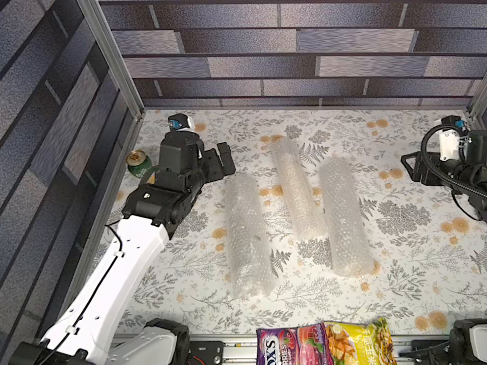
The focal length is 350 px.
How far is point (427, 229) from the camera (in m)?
0.956
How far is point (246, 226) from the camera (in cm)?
86.7
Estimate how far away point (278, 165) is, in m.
1.023
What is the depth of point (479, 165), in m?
0.611
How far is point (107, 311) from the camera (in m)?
0.425
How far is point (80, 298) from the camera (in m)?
0.430
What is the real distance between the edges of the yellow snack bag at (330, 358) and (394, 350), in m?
0.138
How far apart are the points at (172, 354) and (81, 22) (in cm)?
85.1
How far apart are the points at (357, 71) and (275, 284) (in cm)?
70.1
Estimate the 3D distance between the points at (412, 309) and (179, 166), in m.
0.633
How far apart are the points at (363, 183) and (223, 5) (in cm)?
64.8
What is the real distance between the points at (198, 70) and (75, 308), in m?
0.852
